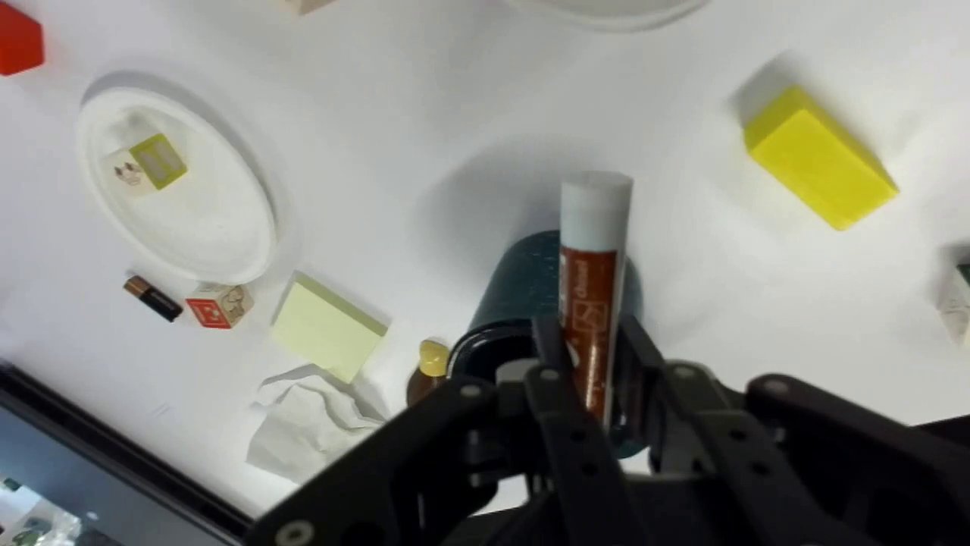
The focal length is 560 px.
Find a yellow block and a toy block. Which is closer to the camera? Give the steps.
Yellow block: at (823, 162), depth ≈ 24.1 cm
Toy block: at (158, 162), depth ≈ 36.5 cm
Comparison: 24.1 < 36.5
Closer: yellow block
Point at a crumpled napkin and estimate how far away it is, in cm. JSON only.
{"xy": [308, 437], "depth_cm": 52.5}
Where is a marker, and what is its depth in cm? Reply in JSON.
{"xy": [591, 296], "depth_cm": 14.8}
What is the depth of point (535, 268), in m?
0.295
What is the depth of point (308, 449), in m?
0.528
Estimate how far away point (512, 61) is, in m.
0.278
